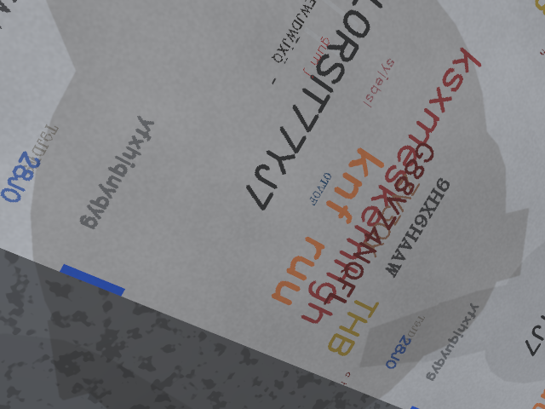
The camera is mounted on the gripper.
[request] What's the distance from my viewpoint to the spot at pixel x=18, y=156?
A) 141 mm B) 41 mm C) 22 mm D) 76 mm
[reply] D
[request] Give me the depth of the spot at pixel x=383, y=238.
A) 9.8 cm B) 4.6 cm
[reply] A
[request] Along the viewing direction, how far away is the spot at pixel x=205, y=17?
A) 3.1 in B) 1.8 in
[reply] A
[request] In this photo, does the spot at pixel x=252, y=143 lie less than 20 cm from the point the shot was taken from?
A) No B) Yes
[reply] B
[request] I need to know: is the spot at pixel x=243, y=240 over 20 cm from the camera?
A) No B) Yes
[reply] A
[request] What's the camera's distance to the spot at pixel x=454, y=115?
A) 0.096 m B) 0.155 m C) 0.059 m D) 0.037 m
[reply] A
